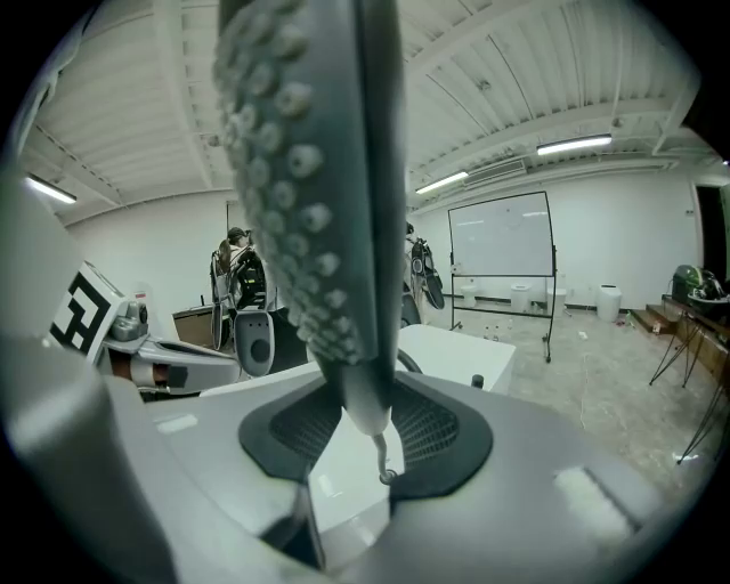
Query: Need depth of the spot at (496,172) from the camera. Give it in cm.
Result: ~232.8 centimeters
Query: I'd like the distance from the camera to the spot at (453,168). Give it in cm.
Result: ~269.6 centimeters
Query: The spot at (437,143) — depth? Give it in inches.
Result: ~80.3 inches
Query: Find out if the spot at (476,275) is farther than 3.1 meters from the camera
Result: no
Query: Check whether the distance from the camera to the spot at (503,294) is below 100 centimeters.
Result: no
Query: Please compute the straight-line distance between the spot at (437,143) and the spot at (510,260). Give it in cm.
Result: ~202.6 centimeters
